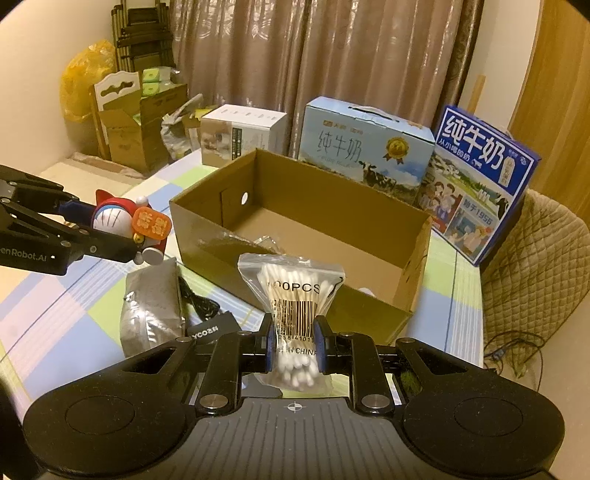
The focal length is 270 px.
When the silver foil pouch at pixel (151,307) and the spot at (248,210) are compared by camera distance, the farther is the spot at (248,210).
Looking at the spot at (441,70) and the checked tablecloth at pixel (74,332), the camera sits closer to the checked tablecloth at pixel (74,332).
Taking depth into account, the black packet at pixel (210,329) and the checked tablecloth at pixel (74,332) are 225 mm apart.
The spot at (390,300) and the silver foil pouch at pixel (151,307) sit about 347 mm from each other.
